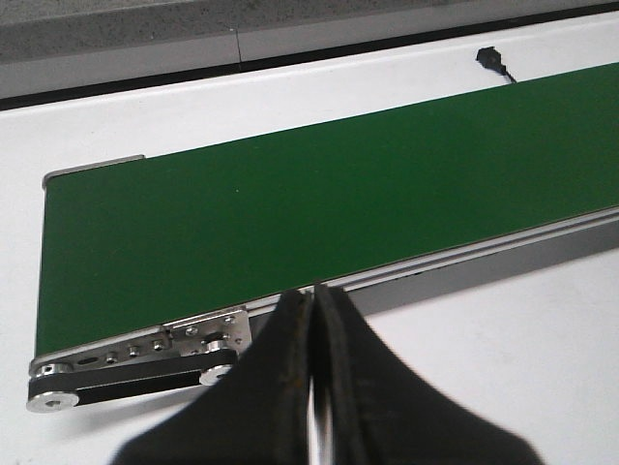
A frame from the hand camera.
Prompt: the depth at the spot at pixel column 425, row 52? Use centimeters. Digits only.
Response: 59.3

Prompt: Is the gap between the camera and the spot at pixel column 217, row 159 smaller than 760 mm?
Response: Yes.

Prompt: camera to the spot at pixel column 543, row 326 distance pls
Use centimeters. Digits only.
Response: 37.7

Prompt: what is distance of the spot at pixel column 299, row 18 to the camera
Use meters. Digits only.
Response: 0.543

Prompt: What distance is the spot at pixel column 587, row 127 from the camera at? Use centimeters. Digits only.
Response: 41.4

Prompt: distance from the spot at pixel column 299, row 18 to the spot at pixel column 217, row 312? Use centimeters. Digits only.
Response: 37.2

